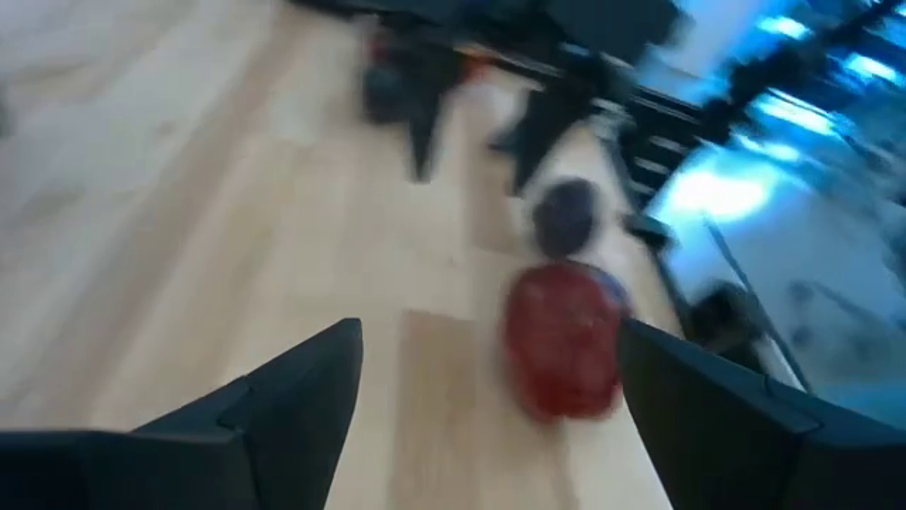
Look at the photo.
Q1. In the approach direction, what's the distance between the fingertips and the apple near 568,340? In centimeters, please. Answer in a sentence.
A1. Projected onto the approach axis, the distance from the fingertips to the apple near 568,340 comes to 12.1 centimeters.

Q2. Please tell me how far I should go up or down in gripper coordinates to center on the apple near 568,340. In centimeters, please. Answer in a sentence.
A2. For the arm to point straight at the apple near 568,340, its up/down shift in the tool frame is 7.0 centimeters down.

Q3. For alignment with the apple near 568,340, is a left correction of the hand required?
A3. No

